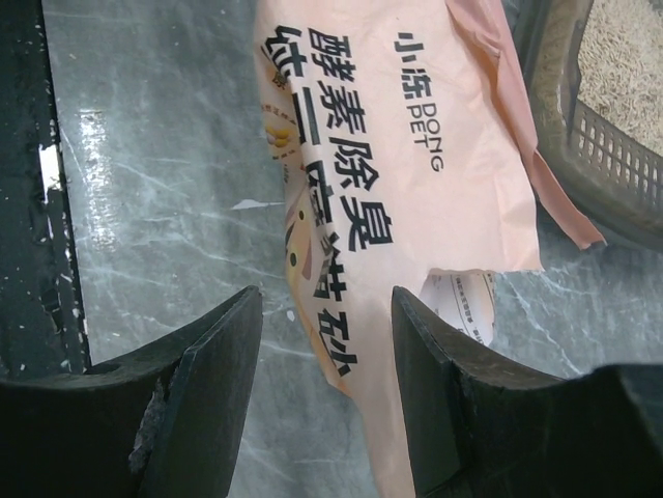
**how much do we shift the wrist sideways to center the fingers on the litter box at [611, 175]
Measure in inches.**
8.5 to the right

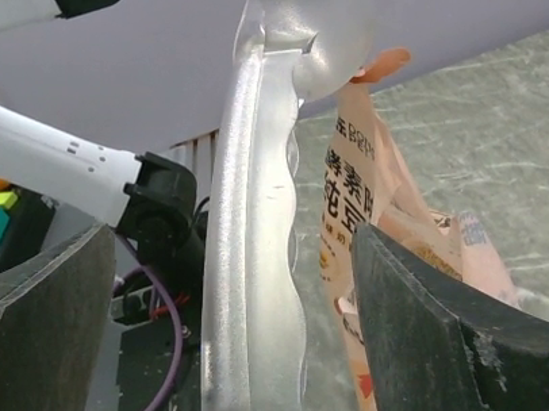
**how much do we shift the wrist sideways to center the fingers on the translucent scoop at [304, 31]
Measure in inches.**
0.9 to the right

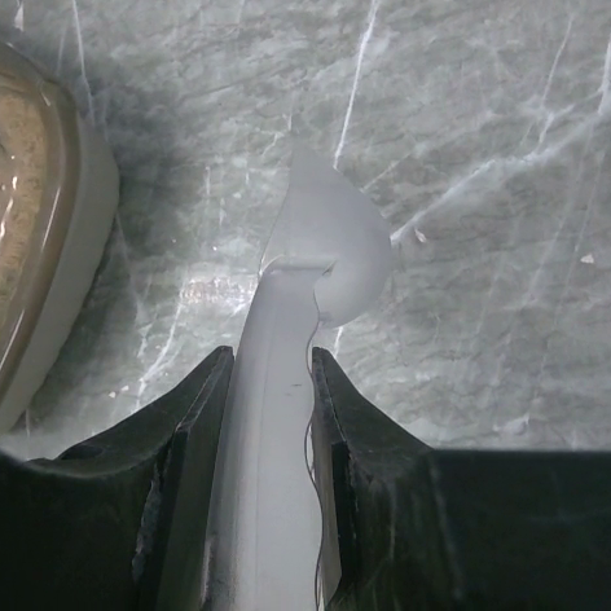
**how much do we shift the wrist sideways to center the fingers on the litter box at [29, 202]
Measure in inches.**
4.7 to the left

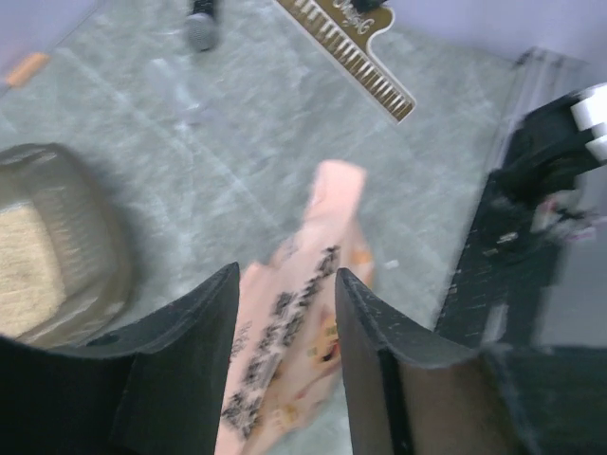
**how much do we shift the wrist sideways to center the fingers on the small brass ruler-shaped tag
Measure in inches.**
1.1 to the right

